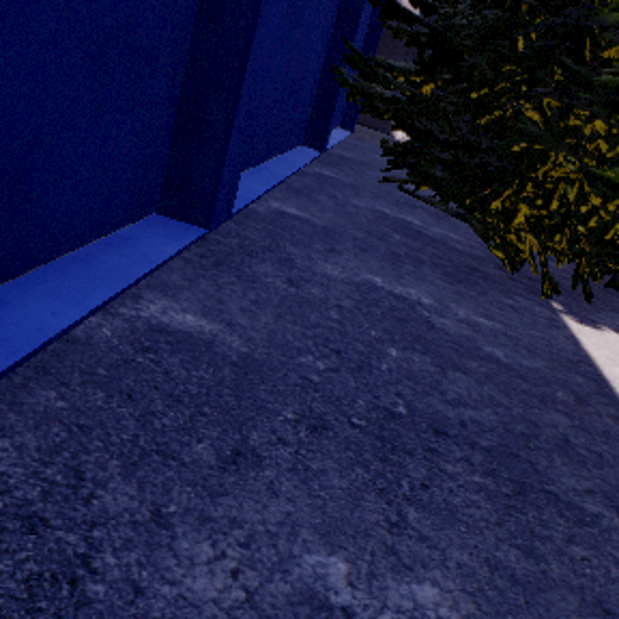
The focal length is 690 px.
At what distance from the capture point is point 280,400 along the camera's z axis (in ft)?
12.8

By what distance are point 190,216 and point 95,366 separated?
326cm

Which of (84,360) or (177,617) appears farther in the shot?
(84,360)

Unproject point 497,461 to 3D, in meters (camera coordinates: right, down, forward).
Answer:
(1.13, 0.91, 3.92)

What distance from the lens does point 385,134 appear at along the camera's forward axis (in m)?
32.7

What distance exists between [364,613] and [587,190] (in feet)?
22.9

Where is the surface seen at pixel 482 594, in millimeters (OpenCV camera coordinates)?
(726, 1195, 2709)

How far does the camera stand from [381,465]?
3.51 meters

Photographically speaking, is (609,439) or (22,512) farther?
(609,439)

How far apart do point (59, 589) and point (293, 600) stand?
30.5 inches

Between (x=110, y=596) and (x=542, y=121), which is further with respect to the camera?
(x=542, y=121)

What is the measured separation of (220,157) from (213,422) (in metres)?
3.65

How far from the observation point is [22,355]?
3.52 m

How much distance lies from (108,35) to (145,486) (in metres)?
3.10

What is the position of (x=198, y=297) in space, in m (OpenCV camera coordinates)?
(-0.77, -0.06, 5.11)

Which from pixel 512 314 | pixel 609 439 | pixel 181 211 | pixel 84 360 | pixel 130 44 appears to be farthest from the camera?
pixel 512 314

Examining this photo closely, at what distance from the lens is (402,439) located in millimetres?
3855

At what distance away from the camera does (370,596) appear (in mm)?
2537

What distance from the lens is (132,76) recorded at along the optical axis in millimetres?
5267

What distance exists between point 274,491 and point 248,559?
50 centimetres

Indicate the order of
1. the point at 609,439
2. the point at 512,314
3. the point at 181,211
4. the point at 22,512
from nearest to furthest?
the point at 22,512 < the point at 609,439 < the point at 181,211 < the point at 512,314

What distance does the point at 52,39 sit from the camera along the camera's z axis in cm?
404

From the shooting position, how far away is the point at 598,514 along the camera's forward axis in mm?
3621
